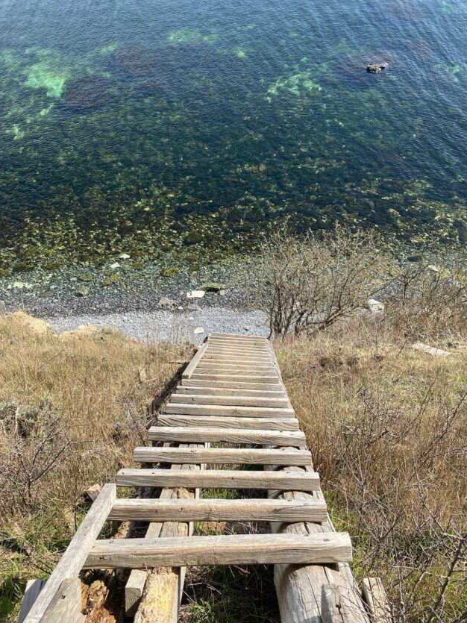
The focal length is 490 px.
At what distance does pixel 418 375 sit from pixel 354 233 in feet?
51.7

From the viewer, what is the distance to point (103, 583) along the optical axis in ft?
9.94

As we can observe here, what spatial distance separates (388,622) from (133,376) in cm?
740

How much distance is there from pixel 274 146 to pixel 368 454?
28.5 metres

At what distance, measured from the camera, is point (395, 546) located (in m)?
4.09

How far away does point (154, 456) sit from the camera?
14.8 feet

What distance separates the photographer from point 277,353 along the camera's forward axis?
1354cm

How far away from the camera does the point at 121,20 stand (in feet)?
159

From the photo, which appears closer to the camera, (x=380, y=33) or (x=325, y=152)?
(x=325, y=152)

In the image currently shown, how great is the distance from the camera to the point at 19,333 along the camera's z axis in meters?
14.6

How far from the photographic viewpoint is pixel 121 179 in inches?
1127

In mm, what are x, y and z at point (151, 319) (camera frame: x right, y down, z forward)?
(-3609, 370, 21308)

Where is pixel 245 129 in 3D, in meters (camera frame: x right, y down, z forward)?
(0.79, -11.96, 32.95)

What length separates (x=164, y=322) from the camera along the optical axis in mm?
21177

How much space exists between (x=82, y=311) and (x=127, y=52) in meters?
31.1

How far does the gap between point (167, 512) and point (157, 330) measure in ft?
57.2

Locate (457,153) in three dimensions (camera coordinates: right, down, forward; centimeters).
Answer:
(1409, -991, 3177)

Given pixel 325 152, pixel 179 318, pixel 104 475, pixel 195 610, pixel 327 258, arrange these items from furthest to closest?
1. pixel 325 152
2. pixel 179 318
3. pixel 327 258
4. pixel 104 475
5. pixel 195 610

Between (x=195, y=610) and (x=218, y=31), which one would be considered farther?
(x=218, y=31)

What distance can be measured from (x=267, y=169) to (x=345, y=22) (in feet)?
94.8

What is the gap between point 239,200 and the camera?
27229mm

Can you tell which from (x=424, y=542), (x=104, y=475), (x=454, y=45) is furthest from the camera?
(x=454, y=45)

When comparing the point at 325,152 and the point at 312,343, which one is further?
the point at 325,152
